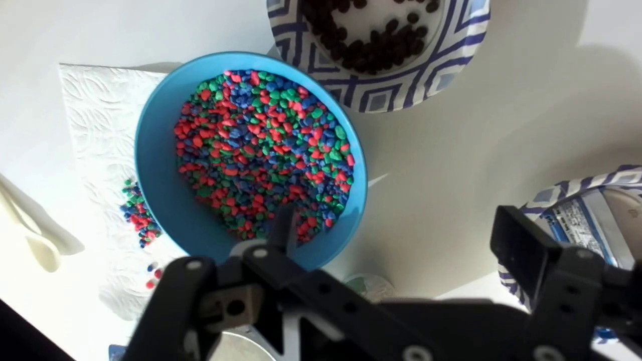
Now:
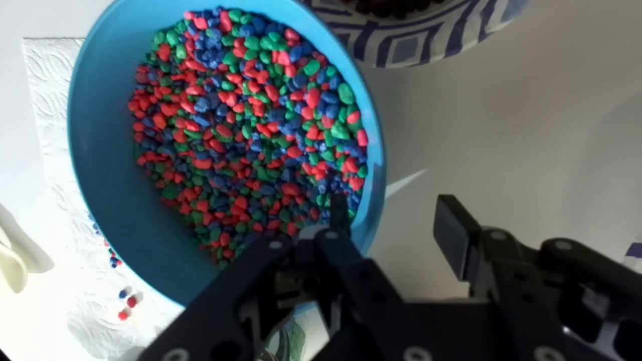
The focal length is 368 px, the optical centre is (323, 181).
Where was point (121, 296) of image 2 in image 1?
[149, 269]
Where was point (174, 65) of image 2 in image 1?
[212, 103]
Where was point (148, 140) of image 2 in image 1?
[188, 154]
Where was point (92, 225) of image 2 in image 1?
[123, 215]
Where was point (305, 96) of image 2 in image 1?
[311, 131]
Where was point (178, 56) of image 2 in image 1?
[216, 98]
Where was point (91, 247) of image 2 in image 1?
[121, 232]
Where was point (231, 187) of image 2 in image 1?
[251, 188]
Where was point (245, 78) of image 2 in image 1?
[268, 117]
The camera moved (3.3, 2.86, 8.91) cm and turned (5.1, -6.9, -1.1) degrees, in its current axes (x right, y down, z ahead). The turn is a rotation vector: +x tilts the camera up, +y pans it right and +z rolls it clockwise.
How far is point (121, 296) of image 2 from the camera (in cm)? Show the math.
Same point in image 1: (149, 269)
Lens distortion: small
Corrected for the turn = (149, 269) rotated by (-5.1, 6.9, 1.1) degrees = (195, 296)
Shift in x = 195 − 121 = 74 px
Pixels from centre = 195 − 323 = -128 px
Depth = (focal length × move right − pixels from centre × move ahead) / shift = (368 × 3.3 − (-128) × 8.91) / 74 = (1214.4 − (-1140.48)) / 74 = 2354.88 / 74 = 31.8 cm
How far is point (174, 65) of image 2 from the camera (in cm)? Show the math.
Same point in image 1: (212, 103)
Lens distortion: small
Corrected for the turn = (212, 103) rotated by (-5.1, 6.9, 1.1) degrees = (261, 137)
Shift in x = 261 − 174 = 87 px
Pixels from centre = 261 − 323 = -62 px
Depth = (focal length × move right − pixels from centre × move ahead) / shift = (368 × 3.3 − (-62) × 8.91) / 87 = (1214.4 − (-552.42)) / 87 = 1766.82 / 87 = 20.3 cm
